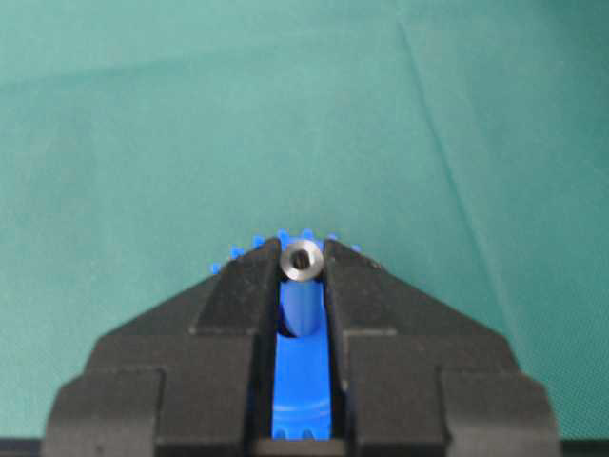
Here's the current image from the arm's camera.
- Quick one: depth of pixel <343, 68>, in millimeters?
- 303 millimeters.
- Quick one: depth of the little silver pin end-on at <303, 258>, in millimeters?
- 162 millimeters.
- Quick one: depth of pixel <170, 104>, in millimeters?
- 298 millimeters.
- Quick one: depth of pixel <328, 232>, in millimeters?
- 265 millimeters.
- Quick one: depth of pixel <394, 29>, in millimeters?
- 312 millimeters.
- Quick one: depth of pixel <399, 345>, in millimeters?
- 93 millimeters.
